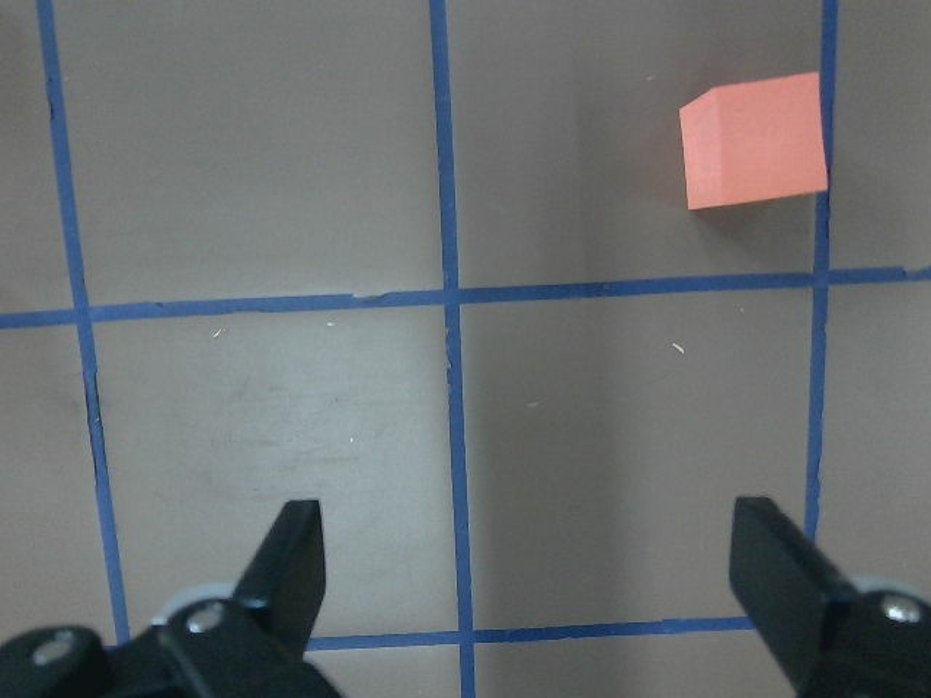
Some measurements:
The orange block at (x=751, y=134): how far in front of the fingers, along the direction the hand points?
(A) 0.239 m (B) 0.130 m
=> (A) 0.239 m
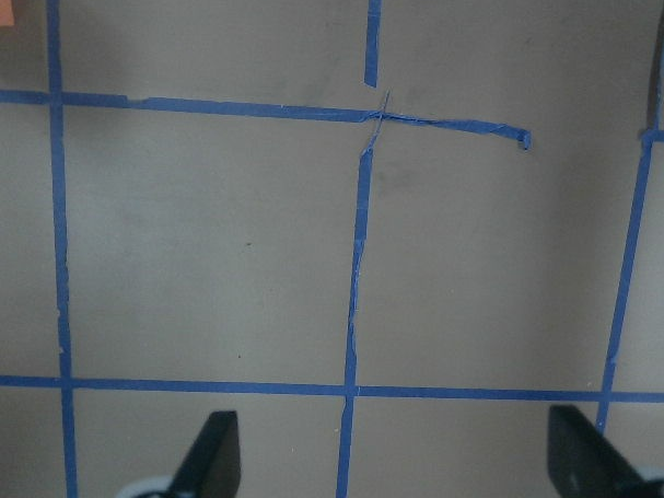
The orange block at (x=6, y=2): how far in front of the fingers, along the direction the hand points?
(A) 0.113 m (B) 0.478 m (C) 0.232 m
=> (C) 0.232 m
